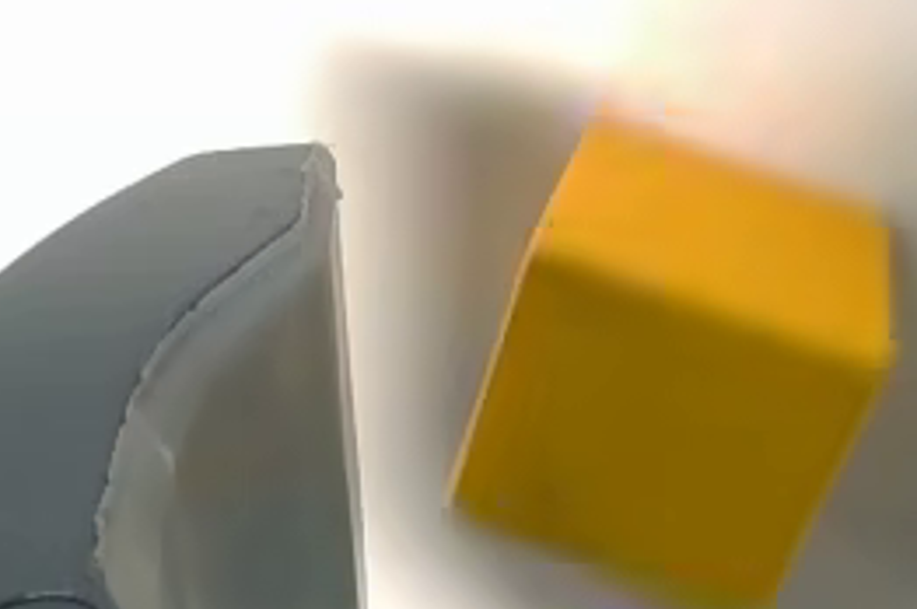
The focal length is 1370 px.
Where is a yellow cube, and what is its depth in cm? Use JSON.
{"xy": [673, 358], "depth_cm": 14.9}
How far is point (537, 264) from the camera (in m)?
0.150
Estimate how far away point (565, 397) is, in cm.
15.6
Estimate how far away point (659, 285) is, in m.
0.147
